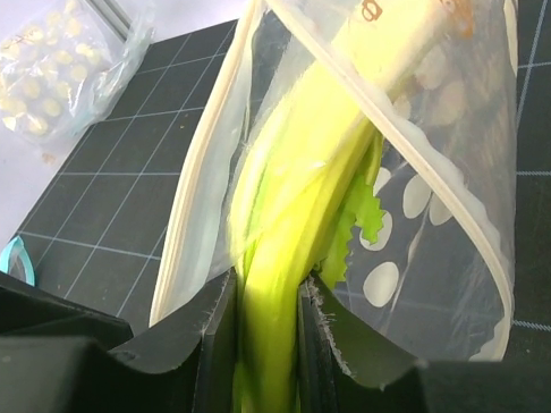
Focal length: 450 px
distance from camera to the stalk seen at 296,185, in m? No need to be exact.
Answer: About 0.12 m
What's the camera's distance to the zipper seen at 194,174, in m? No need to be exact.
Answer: About 0.15 m
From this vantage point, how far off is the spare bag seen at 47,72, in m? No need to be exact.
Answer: About 0.68 m
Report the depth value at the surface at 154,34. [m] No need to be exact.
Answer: About 0.82 m
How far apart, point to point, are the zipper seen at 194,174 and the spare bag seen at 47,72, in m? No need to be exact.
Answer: About 0.65 m
